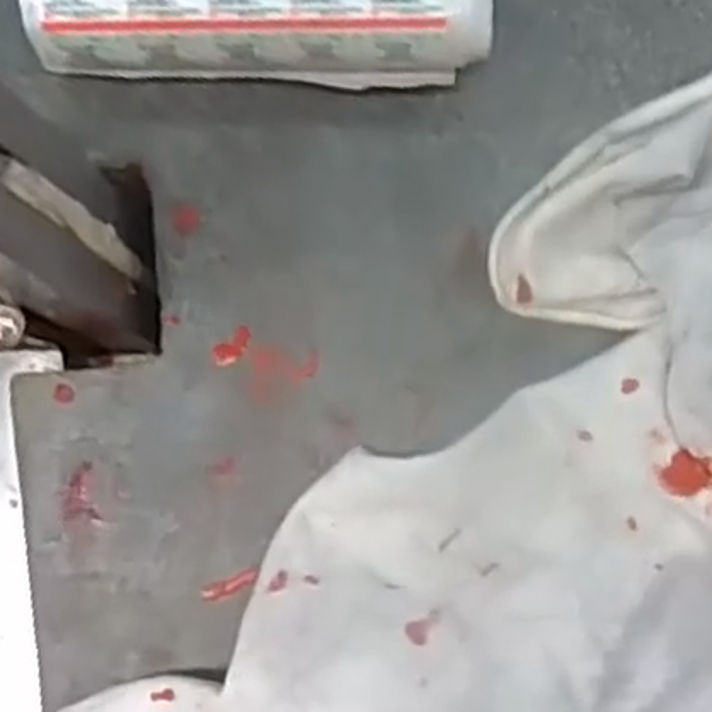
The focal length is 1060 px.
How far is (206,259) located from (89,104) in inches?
2.11

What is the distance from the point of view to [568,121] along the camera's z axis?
307 millimetres

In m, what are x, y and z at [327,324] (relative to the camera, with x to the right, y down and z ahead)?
(-0.007, -0.008, 0.304)

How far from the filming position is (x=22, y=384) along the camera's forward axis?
307 mm

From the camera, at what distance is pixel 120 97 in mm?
321

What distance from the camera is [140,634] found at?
29.6cm

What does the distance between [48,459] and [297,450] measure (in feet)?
0.21

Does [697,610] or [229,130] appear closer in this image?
[697,610]

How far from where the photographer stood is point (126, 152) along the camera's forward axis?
318 millimetres

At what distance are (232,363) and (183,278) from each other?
2.7cm

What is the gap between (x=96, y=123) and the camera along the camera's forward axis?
32.0 cm

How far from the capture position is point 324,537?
0.948 feet

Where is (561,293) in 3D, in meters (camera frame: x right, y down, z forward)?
(0.057, -0.017, 0.289)

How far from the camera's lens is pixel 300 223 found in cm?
30.9

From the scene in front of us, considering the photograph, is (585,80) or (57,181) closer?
(57,181)

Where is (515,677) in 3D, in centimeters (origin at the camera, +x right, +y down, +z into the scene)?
(4.2, 8.6, 27.1)

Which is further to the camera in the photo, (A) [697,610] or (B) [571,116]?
(B) [571,116]

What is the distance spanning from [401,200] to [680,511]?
0.386 ft

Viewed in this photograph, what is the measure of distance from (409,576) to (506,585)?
2.6 cm

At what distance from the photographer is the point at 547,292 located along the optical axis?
289mm

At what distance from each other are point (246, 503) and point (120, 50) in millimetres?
121
